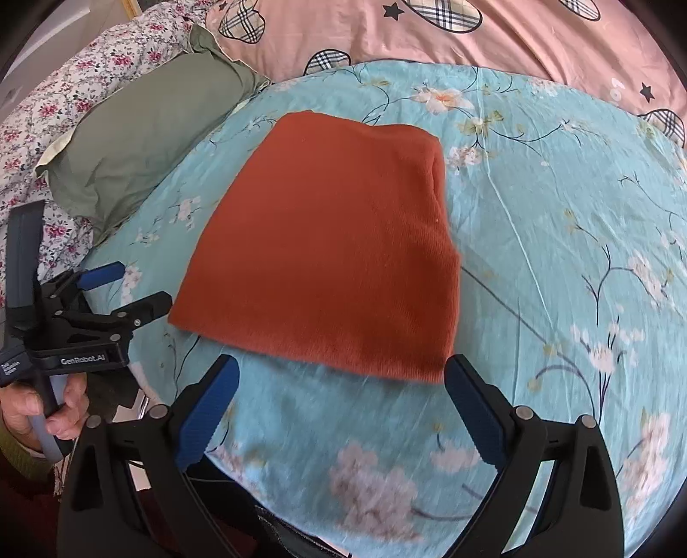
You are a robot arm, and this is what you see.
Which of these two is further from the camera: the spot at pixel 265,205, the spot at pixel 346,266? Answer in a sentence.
Of the spot at pixel 265,205 and the spot at pixel 346,266, the more remote from the camera is the spot at pixel 265,205.

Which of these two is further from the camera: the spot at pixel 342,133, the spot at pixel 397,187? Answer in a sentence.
Of the spot at pixel 342,133 and the spot at pixel 397,187, the more remote from the camera is the spot at pixel 342,133.

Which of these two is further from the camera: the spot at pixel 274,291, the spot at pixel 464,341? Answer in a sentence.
Of the spot at pixel 274,291 and the spot at pixel 464,341, the more remote from the camera is the spot at pixel 274,291.

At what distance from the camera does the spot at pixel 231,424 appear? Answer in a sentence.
The distance from the camera to the spot at pixel 231,424 is 6.6 inches.

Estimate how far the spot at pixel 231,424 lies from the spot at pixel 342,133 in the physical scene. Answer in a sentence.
From the spot at pixel 342,133 to the spot at pixel 231,424 it is 12.9 inches.

